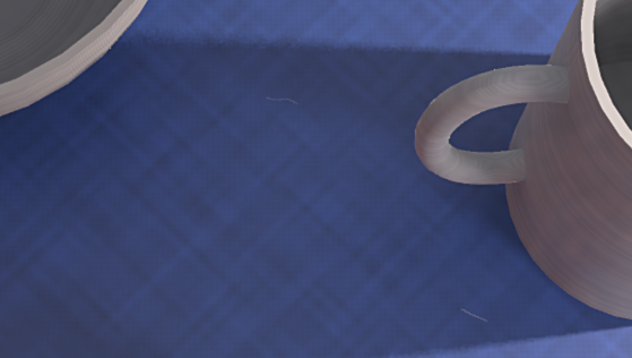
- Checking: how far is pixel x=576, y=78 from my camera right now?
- 0.357m
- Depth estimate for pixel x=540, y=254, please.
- 0.439m
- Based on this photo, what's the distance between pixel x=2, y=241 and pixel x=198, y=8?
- 0.104m
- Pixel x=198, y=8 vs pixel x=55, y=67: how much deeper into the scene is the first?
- 0.087m
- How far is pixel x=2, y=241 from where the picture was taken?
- 0.443m
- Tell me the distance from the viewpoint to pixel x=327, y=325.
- 0.439m
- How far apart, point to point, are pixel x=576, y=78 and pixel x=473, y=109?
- 0.029m
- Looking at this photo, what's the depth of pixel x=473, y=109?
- 0.368m
